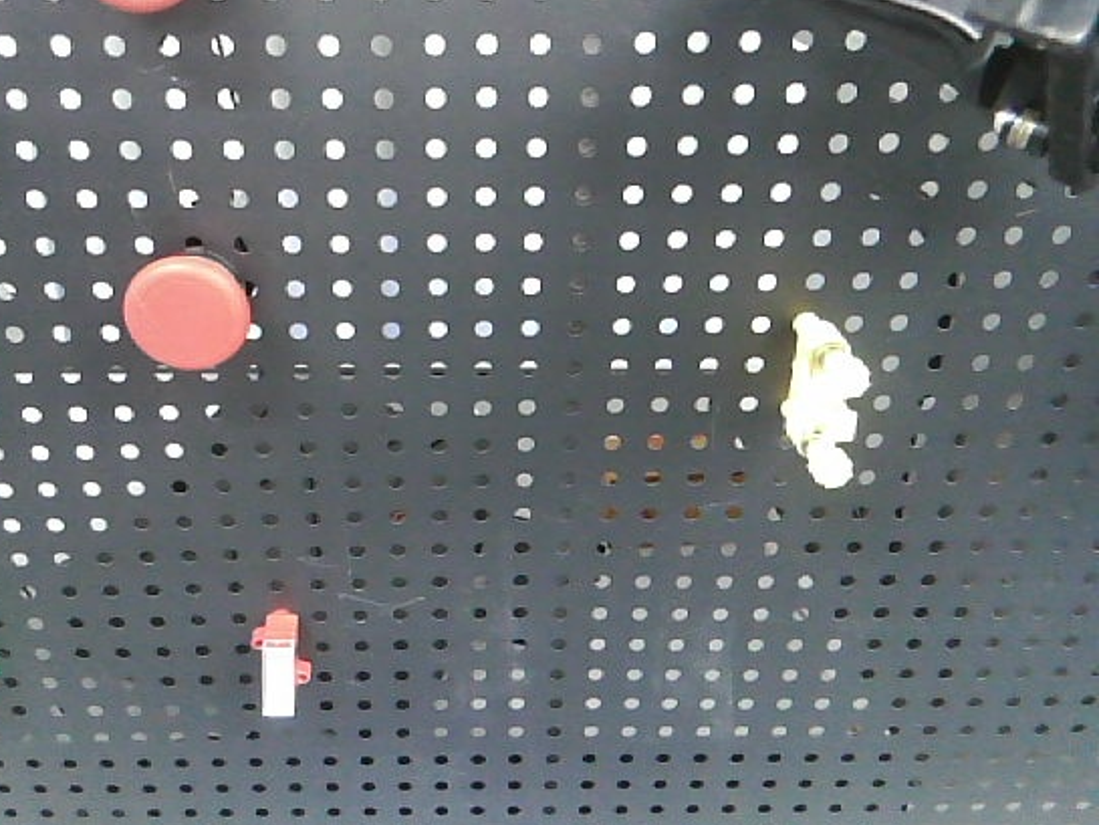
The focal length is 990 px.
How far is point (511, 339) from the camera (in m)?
0.34
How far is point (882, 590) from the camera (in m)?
0.39
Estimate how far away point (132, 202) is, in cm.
31.7
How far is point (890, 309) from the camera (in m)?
0.34
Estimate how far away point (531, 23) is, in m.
0.30
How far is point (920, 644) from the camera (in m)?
0.40
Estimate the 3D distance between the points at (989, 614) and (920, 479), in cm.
7.4
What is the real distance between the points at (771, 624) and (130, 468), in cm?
25.7
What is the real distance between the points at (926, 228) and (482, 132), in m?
0.15
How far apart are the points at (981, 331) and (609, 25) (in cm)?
17.0
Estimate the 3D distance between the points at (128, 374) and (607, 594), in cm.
20.0
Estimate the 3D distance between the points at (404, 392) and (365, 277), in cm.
4.5
